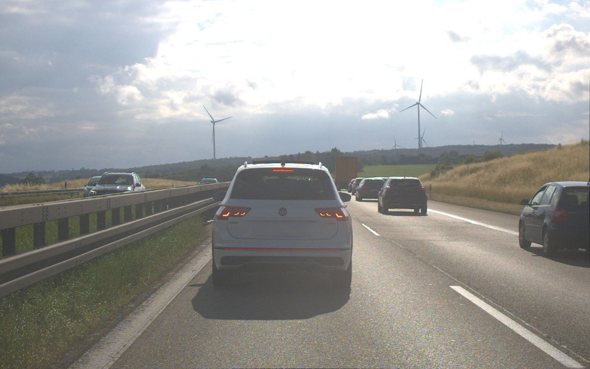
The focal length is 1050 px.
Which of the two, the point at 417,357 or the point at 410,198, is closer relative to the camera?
the point at 417,357

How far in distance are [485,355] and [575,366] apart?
2.51 ft

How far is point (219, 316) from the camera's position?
11167 mm

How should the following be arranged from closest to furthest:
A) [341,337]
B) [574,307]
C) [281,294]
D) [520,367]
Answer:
[520,367] < [341,337] < [574,307] < [281,294]

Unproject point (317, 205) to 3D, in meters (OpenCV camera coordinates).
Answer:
(0.30, 0.30, 12.79)

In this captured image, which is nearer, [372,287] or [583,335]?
[583,335]

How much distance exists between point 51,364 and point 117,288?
11.8 feet

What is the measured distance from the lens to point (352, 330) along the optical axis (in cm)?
1033

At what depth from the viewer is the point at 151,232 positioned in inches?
681

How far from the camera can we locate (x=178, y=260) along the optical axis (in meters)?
17.4

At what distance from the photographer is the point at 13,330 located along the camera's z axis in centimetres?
819

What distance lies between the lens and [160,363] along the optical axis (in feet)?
27.9

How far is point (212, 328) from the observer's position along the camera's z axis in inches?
406

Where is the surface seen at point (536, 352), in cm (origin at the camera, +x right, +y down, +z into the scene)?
(208, 146, 901)

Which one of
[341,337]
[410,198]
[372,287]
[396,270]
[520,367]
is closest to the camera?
[520,367]

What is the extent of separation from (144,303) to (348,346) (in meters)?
3.83

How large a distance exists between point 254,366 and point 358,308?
4233mm

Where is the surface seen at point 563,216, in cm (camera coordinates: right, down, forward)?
(498, 65, 1944)

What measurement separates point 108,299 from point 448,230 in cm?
1874

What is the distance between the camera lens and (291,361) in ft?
27.9

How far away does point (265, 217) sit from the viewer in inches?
501

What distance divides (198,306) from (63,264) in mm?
1716

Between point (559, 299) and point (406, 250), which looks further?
point (406, 250)
